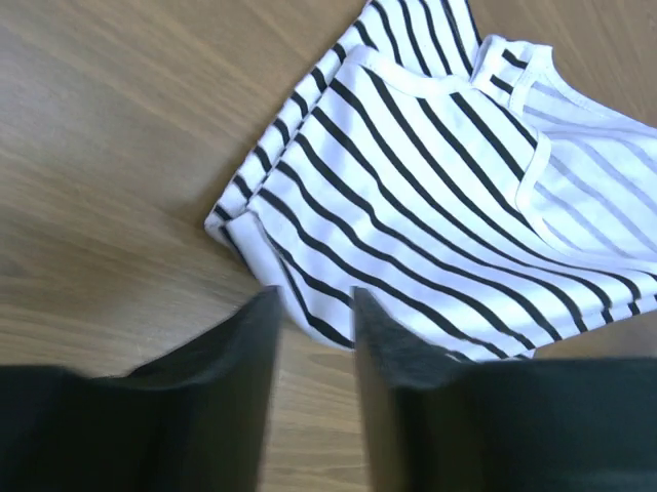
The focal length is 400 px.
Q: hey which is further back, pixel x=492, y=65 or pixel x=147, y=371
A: That would be pixel x=492, y=65.
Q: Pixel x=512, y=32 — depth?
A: Somewhere near 312 millimetres.
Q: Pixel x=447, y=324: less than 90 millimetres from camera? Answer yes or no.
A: No
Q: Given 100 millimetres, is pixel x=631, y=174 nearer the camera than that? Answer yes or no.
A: No
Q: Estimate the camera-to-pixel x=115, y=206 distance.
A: Maybe 169 millimetres.
